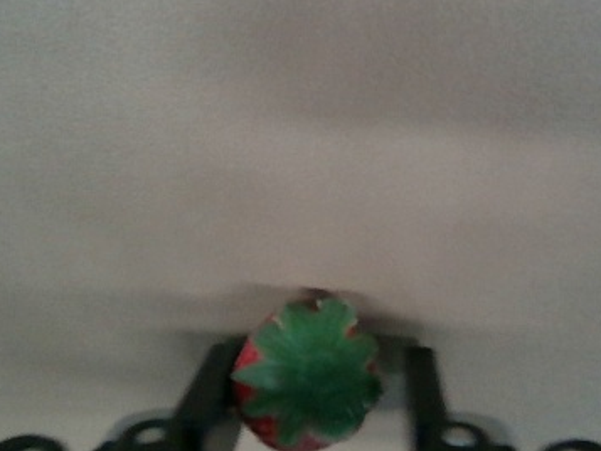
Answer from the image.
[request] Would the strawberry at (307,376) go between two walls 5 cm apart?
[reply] Yes.
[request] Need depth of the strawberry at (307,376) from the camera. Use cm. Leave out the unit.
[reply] 13.2
